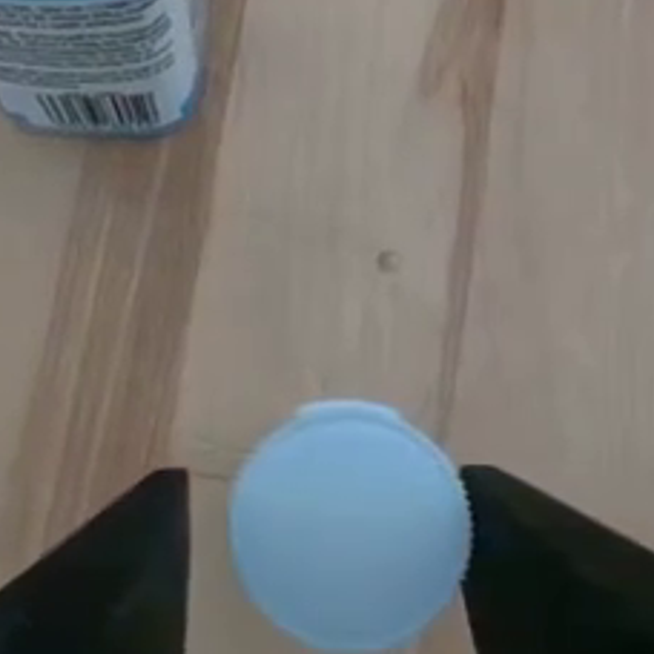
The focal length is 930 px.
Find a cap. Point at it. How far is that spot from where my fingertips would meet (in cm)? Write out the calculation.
Where the fingertips would meet: pixel (319, 499), depth ≈ 10.9 cm
Cap: pixel (351, 506), depth ≈ 9.7 cm
Ahead = object depth - fingertip depth = 9.7 - 10.9 = -1.2 cm
Right of the fingertips ≈ 0.2 cm
Down from the fingertips ≈ -0.1 cm
Distance = √(ahead² + right² + down²) = √((-1.2)² + 0.2² + (-0.1)²) = 1.2 cm
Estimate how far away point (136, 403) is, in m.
0.16
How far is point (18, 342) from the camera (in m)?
0.16
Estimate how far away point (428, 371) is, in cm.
16.0
